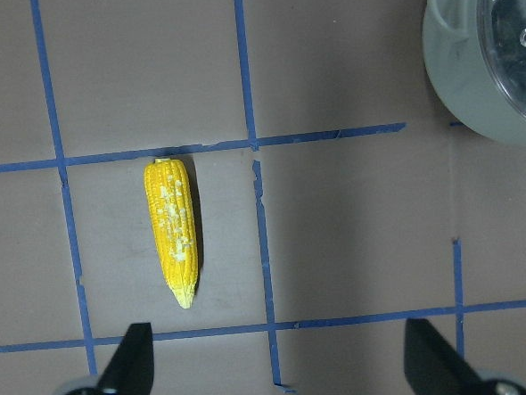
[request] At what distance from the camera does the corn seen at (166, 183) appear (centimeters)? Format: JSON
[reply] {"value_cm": 46.3}
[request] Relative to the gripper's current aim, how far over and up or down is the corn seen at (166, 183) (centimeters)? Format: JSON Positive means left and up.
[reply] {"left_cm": 10.1, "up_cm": 2.2}
